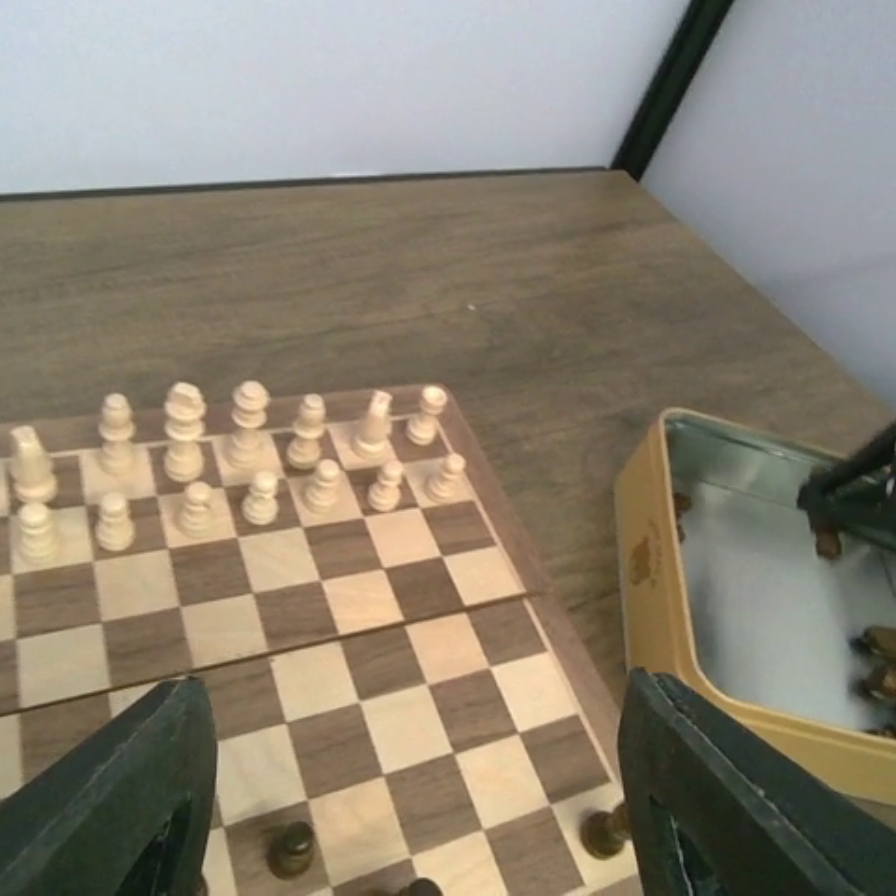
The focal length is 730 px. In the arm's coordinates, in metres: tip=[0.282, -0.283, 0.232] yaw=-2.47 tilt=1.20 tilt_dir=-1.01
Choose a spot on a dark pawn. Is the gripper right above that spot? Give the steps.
Dark pawn: pixel (292, 850)
Going straight down, the gripper lands: below the image
Gap right in the image ≈ 0.005 m
Gap up in the image ≈ 0.028 m
Image right, in the arm's axes = (cos(yaw), sin(yaw)) = (cos(-2.47), sin(-2.47)) = (-0.783, -0.622)
Image up, in the arm's axes = (-sin(yaw), cos(yaw)) = (0.622, -0.783)
Move = gap right × image right + gap up × image up = 0.005 × (-0.783, -0.622) + 0.028 × (0.622, -0.783) = (0.014, -0.025) m
New position = tip + move = (0.282, -0.283) + (0.014, -0.025) = (0.296, -0.308) m
Distance to move = √(0.014² + (-0.025)²) = 0.029 m
Lined up (within 0.02 m)? 0.029 ≥ 0.02, so no
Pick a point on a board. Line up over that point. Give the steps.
Board: pixel (441, 751)
Going straight down, the gripper lands: below the image
Gap right in the image ≈ 0.062 m
Gap up in the image ≈ 0.073 m
Image right, in the arm's axes = (cos(yaw), sin(yaw)) = (cos(-2.47), sin(-2.47)) = (-0.783, -0.622)
Image up, in the arm's axes = (-sin(yaw), cos(yaw)) = (0.622, -0.783)
Move = gap right × image right + gap up × image up = 0.062 × (-0.783, -0.622) + 0.073 × (0.622, -0.783) = (-0.003, -0.096) m
New position = tip + move = (0.282, -0.283) + (-0.003, -0.096) = (0.279, -0.379) m
Distance to move = √((-0.003)² + (-0.096)²) = 0.096 m
Lined up already (within 0.02 m)? 0.096 ≥ 0.02, so no
